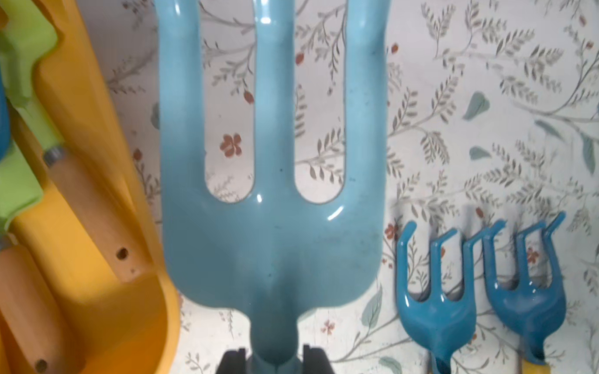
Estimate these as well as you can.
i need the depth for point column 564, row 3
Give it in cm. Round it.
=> It's roughly 32 centimeters from the lens.
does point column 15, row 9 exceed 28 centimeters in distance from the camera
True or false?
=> false
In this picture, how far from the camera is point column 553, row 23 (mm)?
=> It's 312 millimeters away.
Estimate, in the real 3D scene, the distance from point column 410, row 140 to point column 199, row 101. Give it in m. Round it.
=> Roughly 0.21 meters in a straight line.
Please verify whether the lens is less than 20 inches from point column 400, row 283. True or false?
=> true
